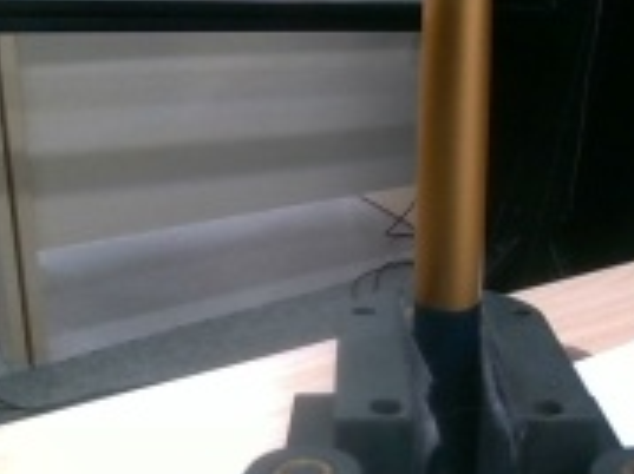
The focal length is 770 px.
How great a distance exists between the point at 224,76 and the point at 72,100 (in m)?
0.297

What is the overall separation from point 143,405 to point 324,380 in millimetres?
97

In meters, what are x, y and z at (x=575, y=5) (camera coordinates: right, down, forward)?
(0.445, -0.396, 1.332)

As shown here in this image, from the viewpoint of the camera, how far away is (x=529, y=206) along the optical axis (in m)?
1.498

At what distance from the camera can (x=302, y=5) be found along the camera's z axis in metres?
1.094

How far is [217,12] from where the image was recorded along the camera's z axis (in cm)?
103.2

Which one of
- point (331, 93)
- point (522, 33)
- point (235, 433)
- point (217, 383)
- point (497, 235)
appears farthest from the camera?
point (331, 93)

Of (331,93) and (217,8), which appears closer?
(217,8)

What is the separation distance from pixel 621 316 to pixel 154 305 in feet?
4.527

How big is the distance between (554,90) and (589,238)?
0.339 metres

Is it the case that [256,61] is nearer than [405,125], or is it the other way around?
[256,61]

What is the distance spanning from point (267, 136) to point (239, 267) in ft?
1.366

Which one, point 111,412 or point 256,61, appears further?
point 256,61

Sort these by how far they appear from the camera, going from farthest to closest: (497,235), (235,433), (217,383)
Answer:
(497,235) → (217,383) → (235,433)

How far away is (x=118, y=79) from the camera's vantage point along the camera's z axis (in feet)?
4.661

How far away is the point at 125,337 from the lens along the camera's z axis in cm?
170.4

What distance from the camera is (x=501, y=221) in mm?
1500

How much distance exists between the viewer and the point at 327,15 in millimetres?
1125

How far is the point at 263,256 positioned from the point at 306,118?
44.2 centimetres

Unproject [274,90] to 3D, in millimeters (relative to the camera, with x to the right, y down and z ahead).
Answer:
(-85, -297, 1614)

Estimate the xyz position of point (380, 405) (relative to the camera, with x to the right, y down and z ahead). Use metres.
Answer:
(0.007, 0.018, 0.079)

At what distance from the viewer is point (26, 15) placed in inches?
35.76

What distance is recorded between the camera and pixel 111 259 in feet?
5.989
